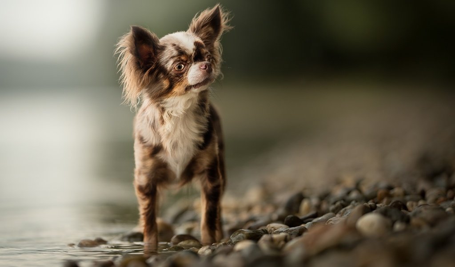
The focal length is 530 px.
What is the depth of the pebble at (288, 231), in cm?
327.1
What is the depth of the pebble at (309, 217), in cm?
394.1
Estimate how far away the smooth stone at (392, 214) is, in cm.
283.4
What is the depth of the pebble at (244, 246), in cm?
285.5
